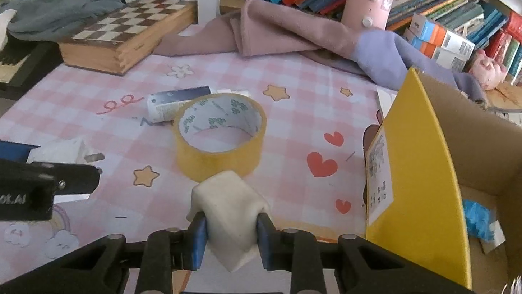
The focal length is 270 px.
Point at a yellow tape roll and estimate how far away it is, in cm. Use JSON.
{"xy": [226, 109], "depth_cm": 28.7}
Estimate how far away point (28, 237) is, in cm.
19.7
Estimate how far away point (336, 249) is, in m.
0.085
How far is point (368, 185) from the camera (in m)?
0.246
